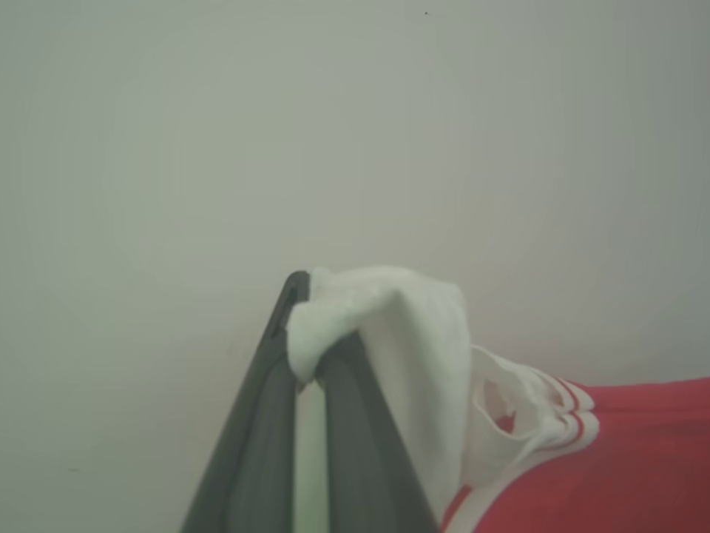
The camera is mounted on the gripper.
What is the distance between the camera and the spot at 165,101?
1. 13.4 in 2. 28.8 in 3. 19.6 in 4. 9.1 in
4.
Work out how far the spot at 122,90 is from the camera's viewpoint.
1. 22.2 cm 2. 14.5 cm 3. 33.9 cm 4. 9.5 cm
1.
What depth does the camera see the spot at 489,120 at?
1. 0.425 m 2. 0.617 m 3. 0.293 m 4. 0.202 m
3.
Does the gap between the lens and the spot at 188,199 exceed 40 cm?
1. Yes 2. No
2.
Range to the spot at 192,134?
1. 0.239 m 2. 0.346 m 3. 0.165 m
1.
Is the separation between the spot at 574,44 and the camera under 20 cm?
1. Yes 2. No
2.
